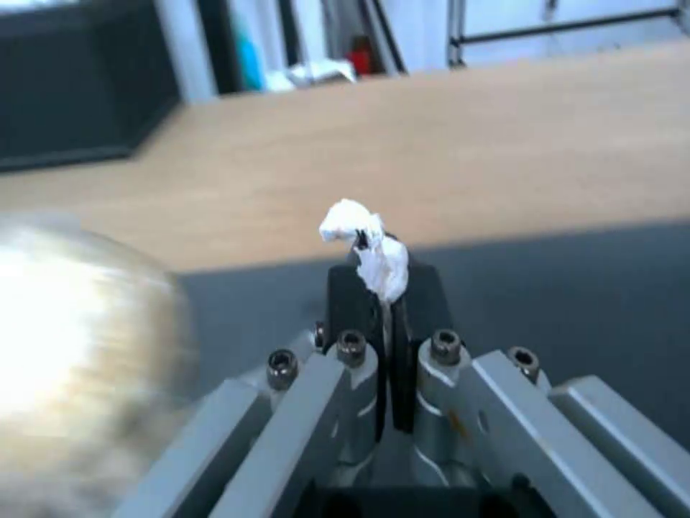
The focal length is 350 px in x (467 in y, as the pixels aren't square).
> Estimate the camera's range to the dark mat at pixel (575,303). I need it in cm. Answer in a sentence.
From the lens, the dark mat at pixel (575,303) is about 14.9 centimeters away.
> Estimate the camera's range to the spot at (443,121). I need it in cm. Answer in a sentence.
In camera coordinates, the spot at (443,121) has a depth of 29.1 centimeters.
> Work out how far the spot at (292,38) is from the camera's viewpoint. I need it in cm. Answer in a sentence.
From the look of it, the spot at (292,38) is 100.5 centimeters from the camera.
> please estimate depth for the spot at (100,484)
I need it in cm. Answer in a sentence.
The z-distance from the camera to the spot at (100,484) is 10.9 centimeters.
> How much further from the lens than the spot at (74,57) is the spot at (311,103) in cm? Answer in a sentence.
From the camera, the spot at (311,103) is more distant than the spot at (74,57) by 7.9 centimeters.
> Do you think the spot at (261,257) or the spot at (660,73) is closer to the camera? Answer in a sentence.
In the comparison between the spot at (261,257) and the spot at (660,73), the closer to the camera is the spot at (261,257).
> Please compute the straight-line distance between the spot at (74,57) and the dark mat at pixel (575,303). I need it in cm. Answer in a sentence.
As the crow flies, the spot at (74,57) to the dark mat at pixel (575,303) is 36.5 centimeters.
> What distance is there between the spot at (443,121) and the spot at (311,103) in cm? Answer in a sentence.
From the spot at (443,121) to the spot at (311,103) it is 13.7 centimeters.
